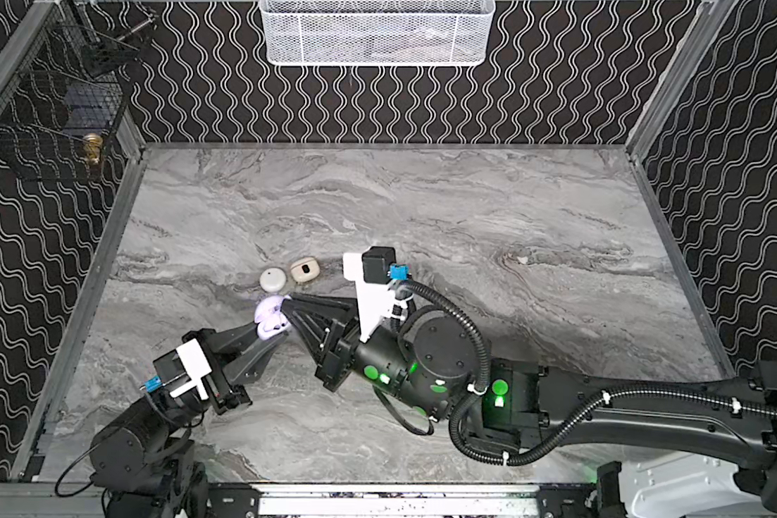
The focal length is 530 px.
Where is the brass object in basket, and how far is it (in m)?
(92, 140), 0.834 m
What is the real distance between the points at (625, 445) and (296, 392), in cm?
54.5
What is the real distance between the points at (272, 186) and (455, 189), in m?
0.404
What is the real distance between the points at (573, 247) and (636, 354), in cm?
23.0
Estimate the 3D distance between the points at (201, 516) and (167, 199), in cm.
65.4
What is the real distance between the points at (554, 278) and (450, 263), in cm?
19.8
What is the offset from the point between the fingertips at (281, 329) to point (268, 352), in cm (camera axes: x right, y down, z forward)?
-1.6, 2.9, 0.6
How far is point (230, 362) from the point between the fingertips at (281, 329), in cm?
6.7
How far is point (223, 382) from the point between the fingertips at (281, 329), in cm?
8.4
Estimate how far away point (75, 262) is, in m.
1.034
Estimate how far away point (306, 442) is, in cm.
83.0
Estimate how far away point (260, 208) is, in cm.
112.0
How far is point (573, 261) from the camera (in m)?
1.037
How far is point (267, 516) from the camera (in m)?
0.769
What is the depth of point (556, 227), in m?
1.087
